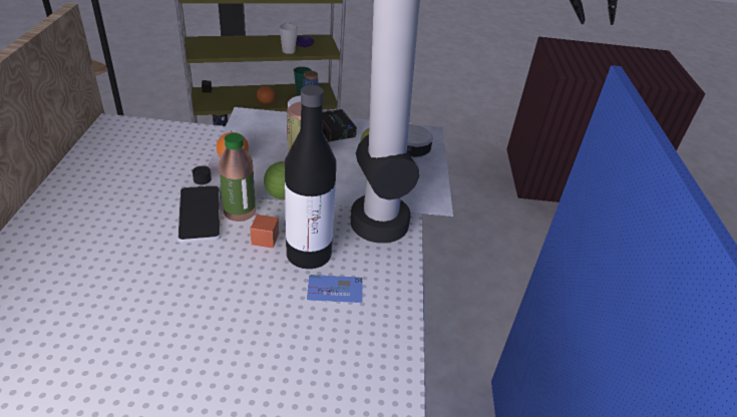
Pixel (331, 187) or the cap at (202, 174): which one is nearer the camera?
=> It looks like pixel (331, 187) is nearer.
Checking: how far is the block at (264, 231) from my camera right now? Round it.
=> The camera is 0.93 m from the block at (264, 231).
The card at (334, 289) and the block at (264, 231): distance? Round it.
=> It's about 0.15 m.
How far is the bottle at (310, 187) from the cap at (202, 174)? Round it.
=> 0.33 m or so.
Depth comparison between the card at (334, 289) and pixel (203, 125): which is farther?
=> Probably pixel (203, 125).
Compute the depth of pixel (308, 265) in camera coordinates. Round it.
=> The camera is 0.91 m from pixel (308, 265).
